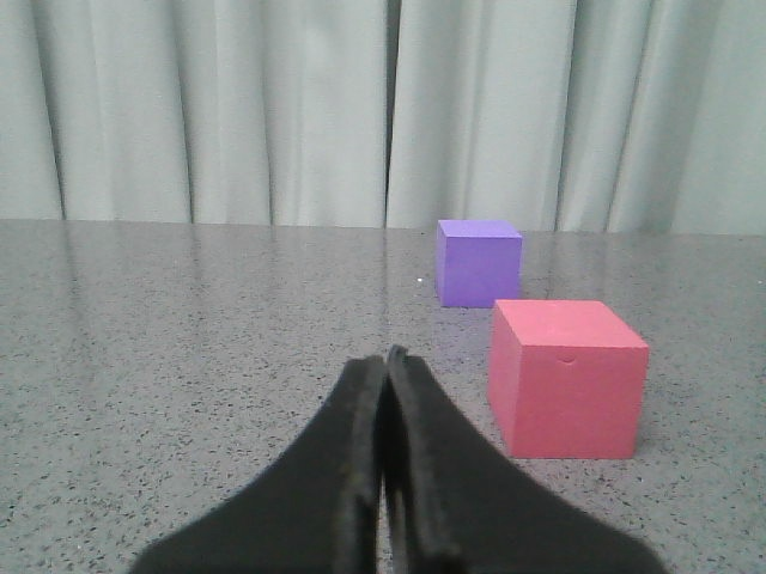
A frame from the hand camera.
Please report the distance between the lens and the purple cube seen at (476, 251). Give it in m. Looking through the camera, the purple cube seen at (476, 251) is about 0.464 m away.
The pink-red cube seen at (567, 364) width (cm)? The real-world width of the pink-red cube seen at (567, 364) is close to 8.0 cm.
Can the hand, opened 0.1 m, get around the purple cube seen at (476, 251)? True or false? true
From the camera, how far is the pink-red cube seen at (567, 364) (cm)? The pink-red cube seen at (567, 364) lies at roughly 27.4 cm from the camera.
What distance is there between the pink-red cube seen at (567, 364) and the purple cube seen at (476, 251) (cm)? The purple cube seen at (476, 251) lies at a distance from the pink-red cube seen at (567, 364) of about 19.8 cm.
